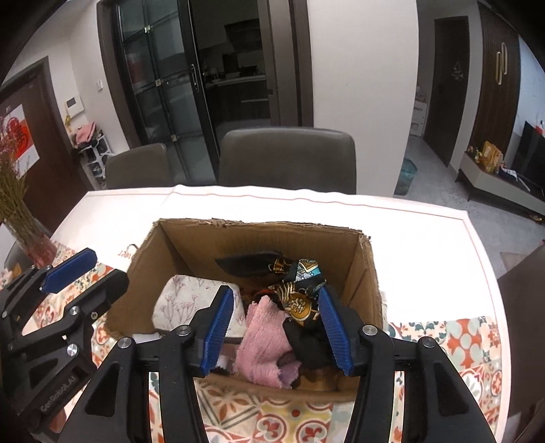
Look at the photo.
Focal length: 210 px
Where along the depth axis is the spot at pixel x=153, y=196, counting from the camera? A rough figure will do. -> 54 centimetres
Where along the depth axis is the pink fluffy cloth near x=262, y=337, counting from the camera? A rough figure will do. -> 19 centimetres
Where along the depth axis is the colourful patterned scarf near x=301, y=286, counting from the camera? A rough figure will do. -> 18 centimetres
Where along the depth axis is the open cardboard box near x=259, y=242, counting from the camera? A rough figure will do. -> 22 centimetres
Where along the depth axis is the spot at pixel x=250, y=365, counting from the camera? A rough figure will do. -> 17 centimetres
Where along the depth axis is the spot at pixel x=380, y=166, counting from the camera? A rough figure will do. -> 118 centimetres
